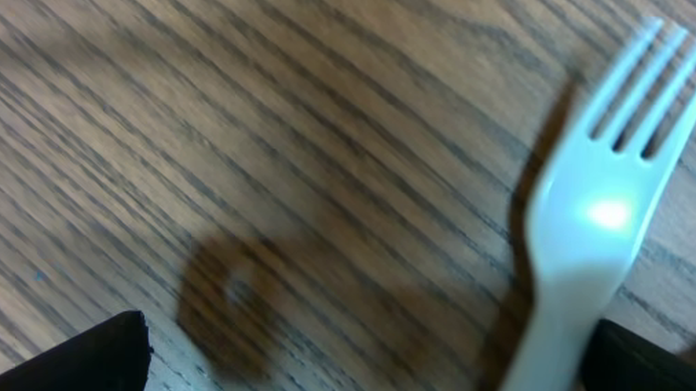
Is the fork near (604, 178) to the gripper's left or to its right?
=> right
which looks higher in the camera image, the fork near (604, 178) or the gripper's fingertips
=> the fork near (604, 178)
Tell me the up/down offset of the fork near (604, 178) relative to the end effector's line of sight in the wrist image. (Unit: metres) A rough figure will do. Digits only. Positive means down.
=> -0.03
